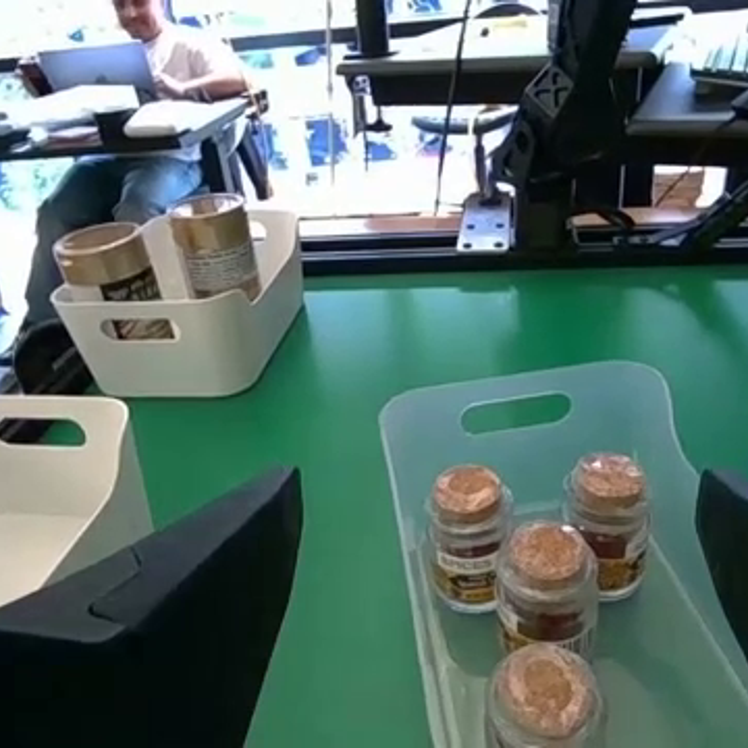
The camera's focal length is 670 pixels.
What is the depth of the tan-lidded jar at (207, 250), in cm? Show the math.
Actual size ≈ 5.1 cm
Edge pixels: (182, 255), (252, 243)
Size in pixels = sqrt((252 - 182)^2 + (255 - 243)^2) = 71 px
Distance from the camera = focal length * actual size / size in pixels = 670 * 5.1 / 71 = 48.1 cm
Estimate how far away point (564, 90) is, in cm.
56.8
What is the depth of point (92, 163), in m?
2.08
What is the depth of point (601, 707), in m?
0.23
